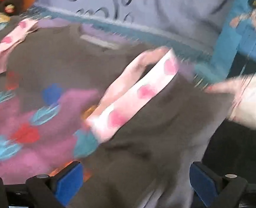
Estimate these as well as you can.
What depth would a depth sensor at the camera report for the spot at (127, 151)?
21.1 cm
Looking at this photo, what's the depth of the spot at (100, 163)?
21.2 cm
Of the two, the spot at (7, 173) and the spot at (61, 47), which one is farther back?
the spot at (61, 47)
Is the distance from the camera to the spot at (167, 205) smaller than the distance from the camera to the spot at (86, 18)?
yes
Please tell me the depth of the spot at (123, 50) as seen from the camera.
33.2 cm
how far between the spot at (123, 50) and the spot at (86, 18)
34.7 cm
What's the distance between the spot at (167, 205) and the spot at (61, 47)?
28.3 cm
